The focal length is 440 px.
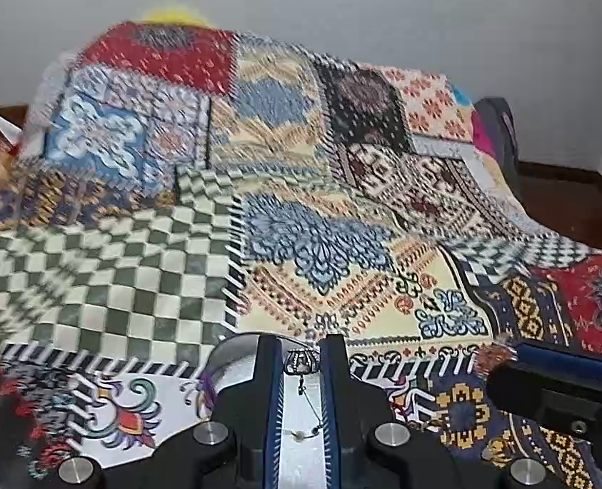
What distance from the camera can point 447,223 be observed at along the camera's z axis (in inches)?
20.75

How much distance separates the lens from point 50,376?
20.9 centimetres

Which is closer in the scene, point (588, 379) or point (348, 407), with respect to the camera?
point (348, 407)

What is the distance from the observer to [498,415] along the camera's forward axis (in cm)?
25.3

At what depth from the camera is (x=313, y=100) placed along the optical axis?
0.658 metres

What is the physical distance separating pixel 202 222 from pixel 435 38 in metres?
1.436

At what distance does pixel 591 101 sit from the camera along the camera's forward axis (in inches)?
65.57

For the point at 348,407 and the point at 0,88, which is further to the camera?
the point at 0,88

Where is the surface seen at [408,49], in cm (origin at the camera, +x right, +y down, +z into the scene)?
(38.8, -70.1, 143.7)

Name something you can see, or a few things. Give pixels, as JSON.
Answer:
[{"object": "thin necklace", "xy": [302, 390]}]

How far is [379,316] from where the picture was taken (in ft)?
0.902

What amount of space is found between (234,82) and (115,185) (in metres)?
0.286

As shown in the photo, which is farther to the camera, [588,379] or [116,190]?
[116,190]

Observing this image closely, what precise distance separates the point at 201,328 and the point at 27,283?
0.463 ft

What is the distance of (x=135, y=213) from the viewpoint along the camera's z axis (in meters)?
0.310

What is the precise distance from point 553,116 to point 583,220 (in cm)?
50.9

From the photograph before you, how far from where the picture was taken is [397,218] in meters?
0.466

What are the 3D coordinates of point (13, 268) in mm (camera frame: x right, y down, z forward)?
(-217, 19, 280)
